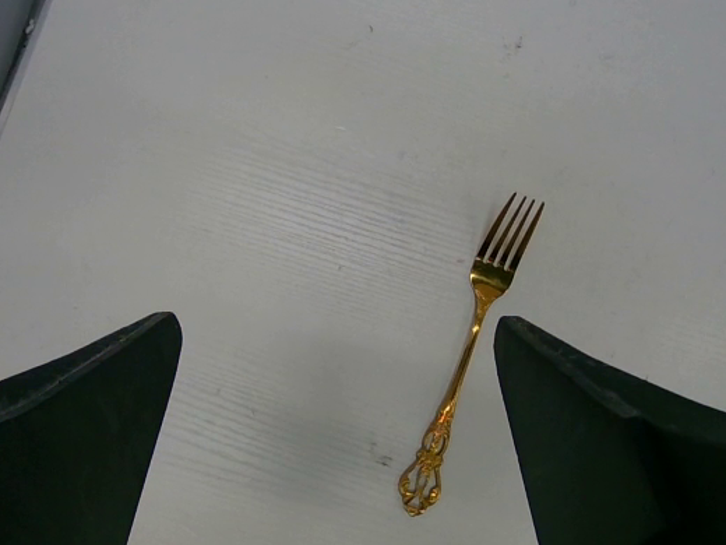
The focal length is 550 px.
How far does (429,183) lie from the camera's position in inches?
13.46

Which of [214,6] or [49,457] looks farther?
[214,6]

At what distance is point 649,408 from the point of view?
3.27 inches

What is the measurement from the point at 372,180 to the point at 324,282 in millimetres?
70

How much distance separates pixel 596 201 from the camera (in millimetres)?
348

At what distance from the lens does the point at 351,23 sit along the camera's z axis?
344 millimetres

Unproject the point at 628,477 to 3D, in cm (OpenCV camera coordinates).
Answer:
(3.8, 2.9, 7.8)

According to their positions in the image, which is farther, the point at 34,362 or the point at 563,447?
the point at 34,362

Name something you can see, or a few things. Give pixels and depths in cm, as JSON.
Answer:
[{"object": "fork", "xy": [475, 338], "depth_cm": 33.8}]

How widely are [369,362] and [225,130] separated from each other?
0.553ft

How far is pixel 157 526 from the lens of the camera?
32.3 cm

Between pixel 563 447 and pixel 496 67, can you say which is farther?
pixel 496 67

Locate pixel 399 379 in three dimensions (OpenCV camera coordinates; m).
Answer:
(0.023, 0.065, 0.335)

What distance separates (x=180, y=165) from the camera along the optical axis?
1.096 ft

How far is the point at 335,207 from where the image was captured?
0.338 m

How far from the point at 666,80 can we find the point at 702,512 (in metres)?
0.367

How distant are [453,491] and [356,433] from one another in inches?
2.71

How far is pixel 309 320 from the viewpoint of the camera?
0.334 m
